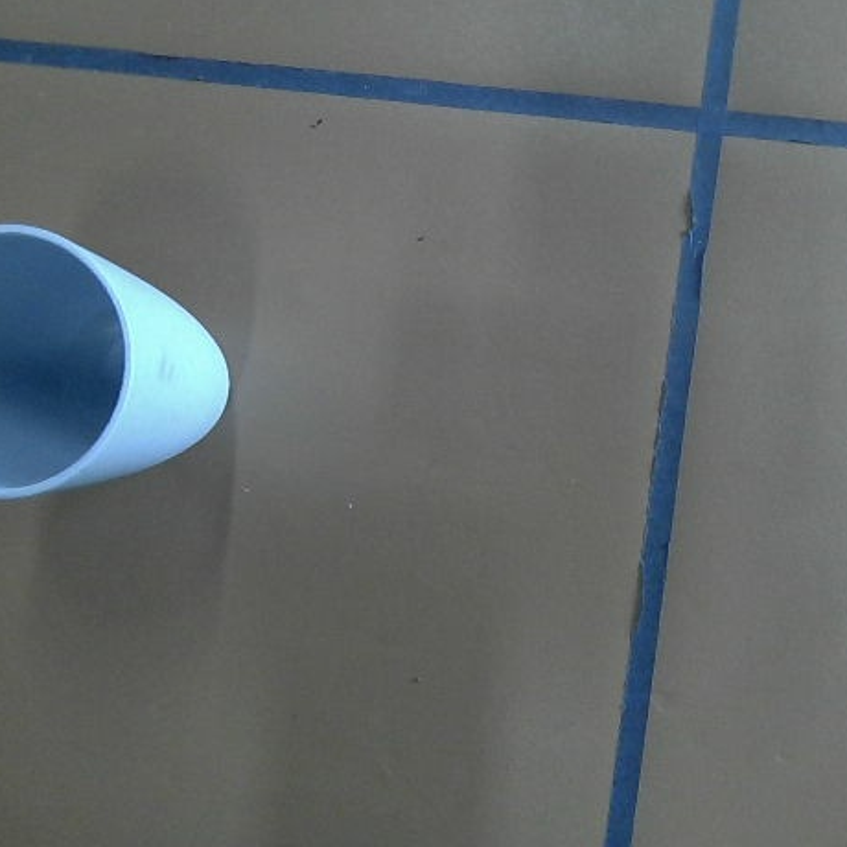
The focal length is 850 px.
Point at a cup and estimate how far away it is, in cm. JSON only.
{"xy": [56, 372], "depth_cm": 33.0}
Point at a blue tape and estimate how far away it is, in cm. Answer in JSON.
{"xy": [649, 115], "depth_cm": 34.1}
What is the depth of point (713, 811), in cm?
32.7
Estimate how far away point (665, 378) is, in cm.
33.6
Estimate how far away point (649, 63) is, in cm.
34.2
